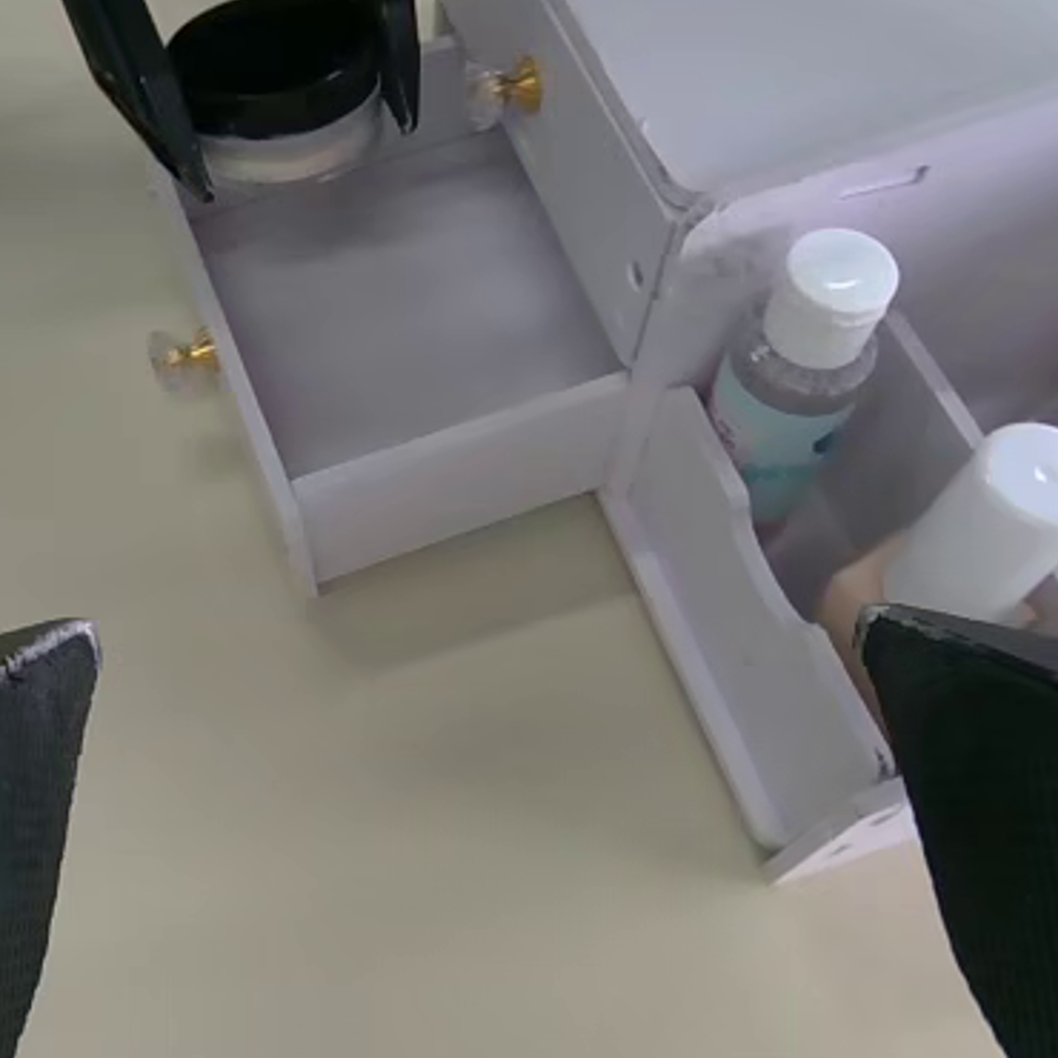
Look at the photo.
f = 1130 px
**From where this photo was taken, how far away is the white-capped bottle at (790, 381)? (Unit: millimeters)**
Depth: 242 millimeters.

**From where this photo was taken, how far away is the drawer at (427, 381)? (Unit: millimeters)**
Depth: 333 millimeters.

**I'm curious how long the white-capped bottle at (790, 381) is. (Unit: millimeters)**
Looks like 60 millimeters.

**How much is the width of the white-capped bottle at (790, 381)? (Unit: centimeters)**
Looks like 2.7 centimeters.

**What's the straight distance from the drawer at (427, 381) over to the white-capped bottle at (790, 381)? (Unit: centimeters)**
Best guess: 11.9 centimeters.

